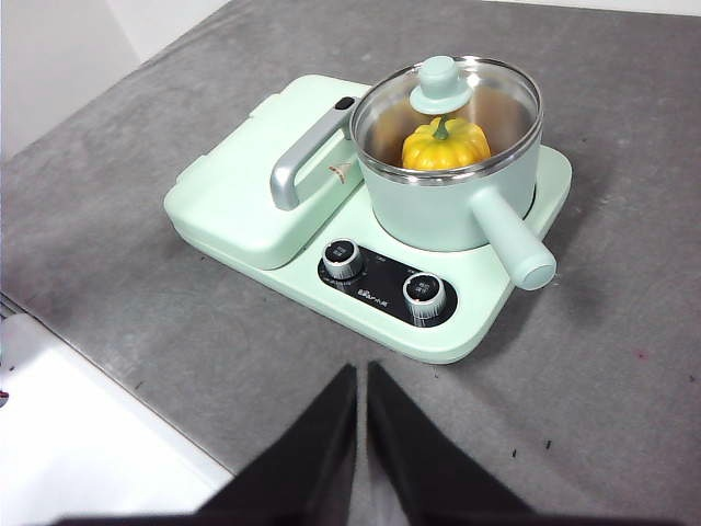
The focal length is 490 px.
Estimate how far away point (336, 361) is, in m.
0.452
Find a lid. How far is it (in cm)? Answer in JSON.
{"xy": [487, 92], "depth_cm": 43.9}
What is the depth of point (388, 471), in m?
0.089
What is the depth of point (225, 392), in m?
0.456
